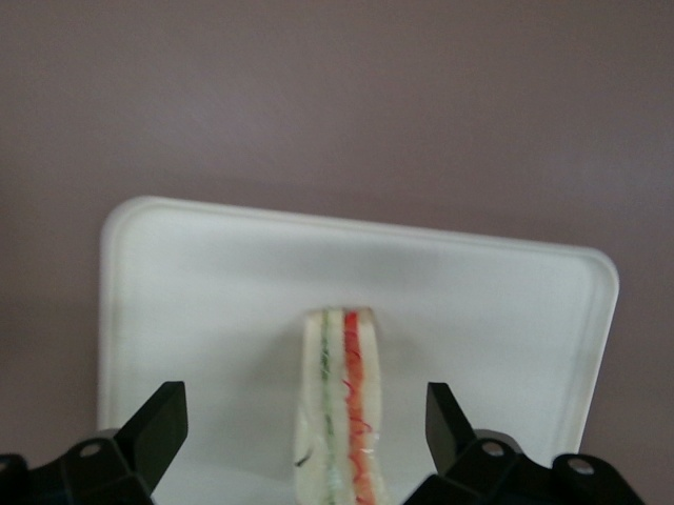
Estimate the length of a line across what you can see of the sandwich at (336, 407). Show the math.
Real size: about 6.4 cm
Opposite edges: (297, 409), (381, 405)
Size in pixels = sqrt((381 - 297)^2 + (409 - 405)^2) = 84 px
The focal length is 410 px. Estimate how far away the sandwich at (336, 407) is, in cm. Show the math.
Distance from the camera = focal length * real size / size in pixels = 410 * 6.4 / 84 = 31.2 cm
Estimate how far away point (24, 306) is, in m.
0.285
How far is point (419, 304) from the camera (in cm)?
30.8
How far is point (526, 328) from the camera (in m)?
0.319
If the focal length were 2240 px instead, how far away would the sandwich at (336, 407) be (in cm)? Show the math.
Distance from the camera = focal length * real size / size in pixels = 2240 * 6.4 / 84 = 170.7 cm
